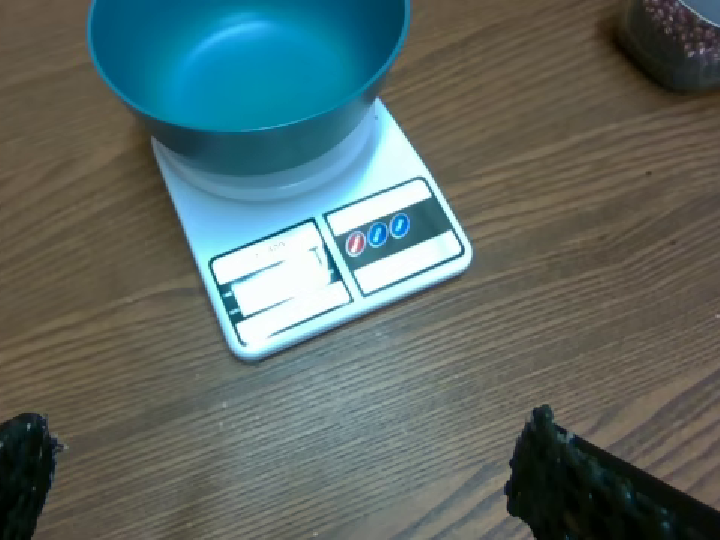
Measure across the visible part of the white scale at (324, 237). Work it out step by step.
Physical span ~ 15.2 cm
Edges: (194, 255), (424, 164)
Span in the image = sqrt((424 - 194)**2 + (255 - 164)**2) = 247 px
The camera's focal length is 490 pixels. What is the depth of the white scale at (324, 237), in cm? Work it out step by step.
Depth = focal length * physical span / span in the image = 490 * 15.2 / 247 = 30.2 cm
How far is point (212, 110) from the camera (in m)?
0.304
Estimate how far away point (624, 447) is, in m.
0.252
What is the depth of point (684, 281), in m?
0.289
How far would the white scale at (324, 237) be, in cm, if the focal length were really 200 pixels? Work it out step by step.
Depth = focal length * physical span / span in the image = 200 * 15.2 / 247 = 12.3 cm
